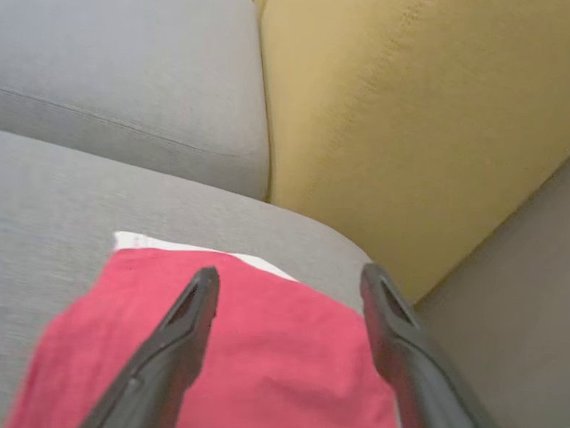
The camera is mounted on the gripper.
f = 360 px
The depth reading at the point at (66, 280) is 7.8 in.
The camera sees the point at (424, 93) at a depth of 14.5 in.
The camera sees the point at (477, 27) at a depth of 13.3 in.
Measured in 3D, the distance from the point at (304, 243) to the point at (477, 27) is 9.9 in.
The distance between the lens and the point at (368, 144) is 16.0 in.
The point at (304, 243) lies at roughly 13.0 in from the camera.
